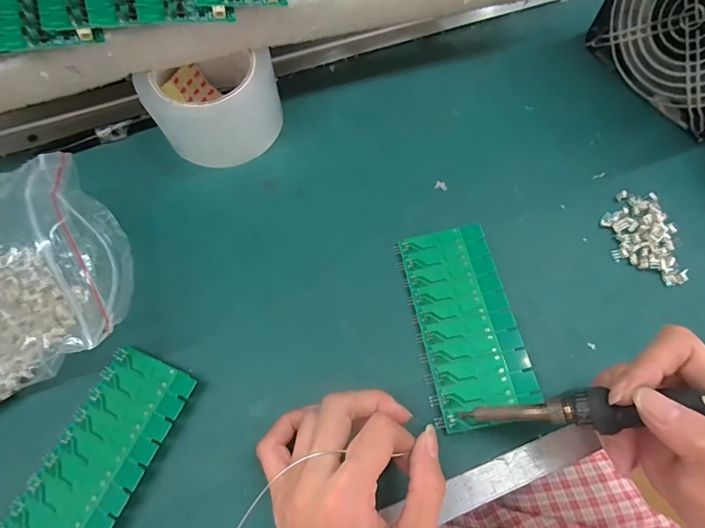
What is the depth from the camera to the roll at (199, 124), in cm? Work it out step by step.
Edge pixels: (139, 100), (274, 72)
Physical size across the view: about 11.4 cm
Size in pixels = sqrt((274 - 139)^2 + (100 - 72)^2) = 138 px
Focal length: about 400 px
Depth = focal length * physical size / size in pixels = 400 * 11.4 / 138 = 33.0 cm
